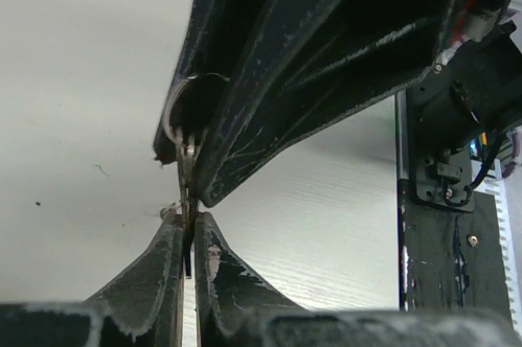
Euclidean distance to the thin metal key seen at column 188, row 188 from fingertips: 0.9 inches
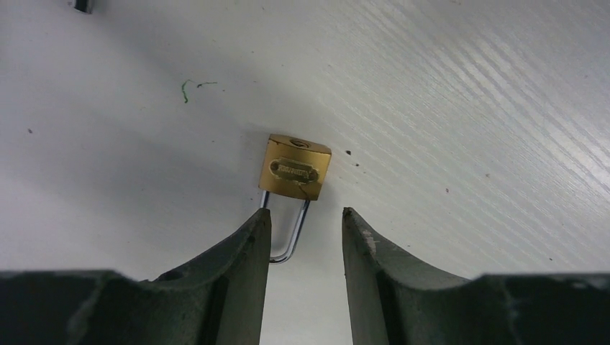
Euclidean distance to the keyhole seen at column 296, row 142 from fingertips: 1.3 inches
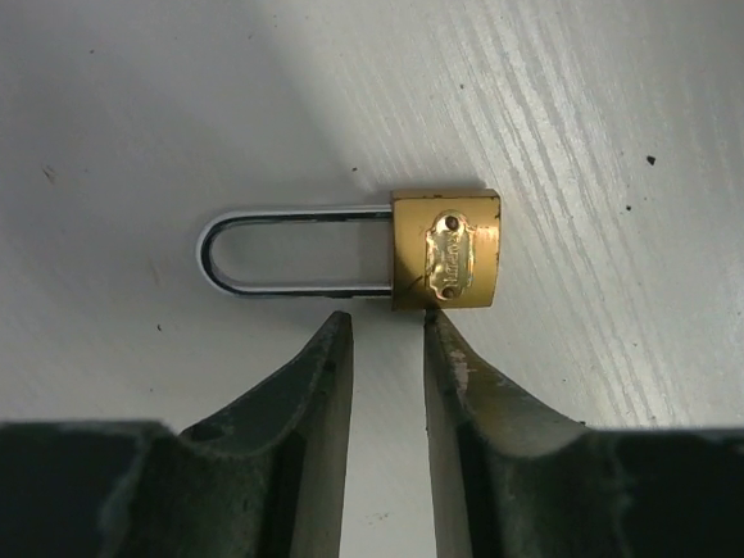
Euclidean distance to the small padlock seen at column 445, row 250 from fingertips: 1.1 inches
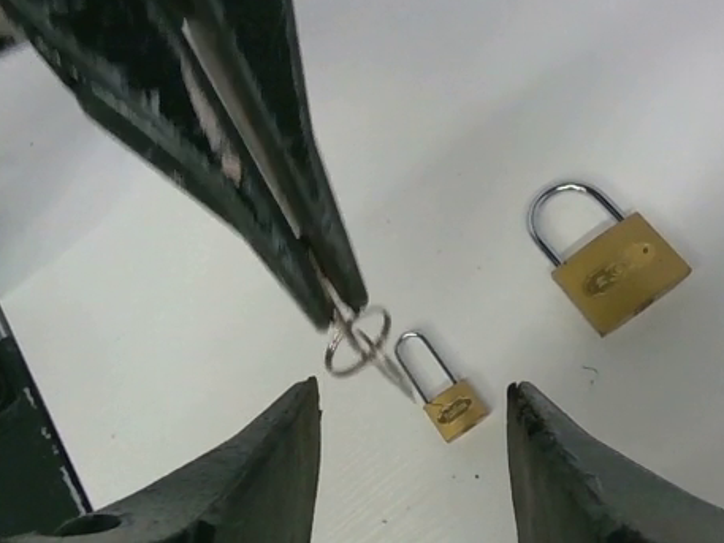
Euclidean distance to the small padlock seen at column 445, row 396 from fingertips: 10.6 inches
